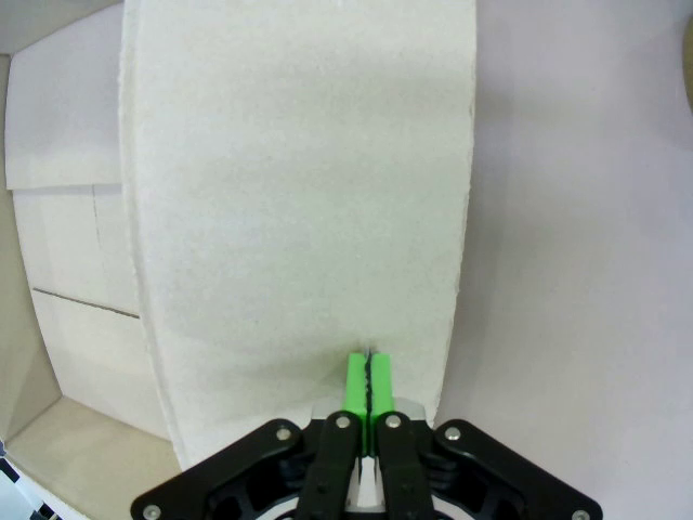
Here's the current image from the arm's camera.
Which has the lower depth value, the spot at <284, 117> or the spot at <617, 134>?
The spot at <284, 117>
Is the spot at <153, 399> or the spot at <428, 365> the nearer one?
The spot at <428, 365>
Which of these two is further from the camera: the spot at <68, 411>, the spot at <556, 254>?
The spot at <68, 411>
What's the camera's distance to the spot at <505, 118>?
Approx. 168 millimeters
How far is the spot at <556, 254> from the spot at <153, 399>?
Approx. 306 millimeters
